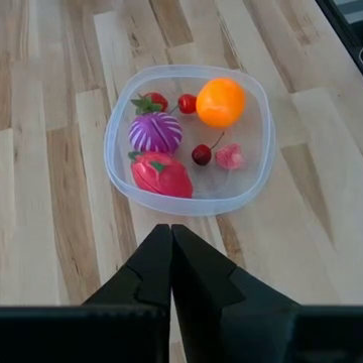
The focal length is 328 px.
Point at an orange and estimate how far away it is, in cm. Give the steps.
Location: (220, 101)
Edges: (209, 126), (232, 80)
Apparent size = sqrt((232 - 209)**2 + (126 - 80)**2) = 51 px
True size ~ 5.6 cm
Depth = focal length * true size / apparent size = 328 * 5.6 / 51 = 36.0 cm
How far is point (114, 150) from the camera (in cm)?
39.3
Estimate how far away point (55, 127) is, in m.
0.417
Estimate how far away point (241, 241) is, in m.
0.334
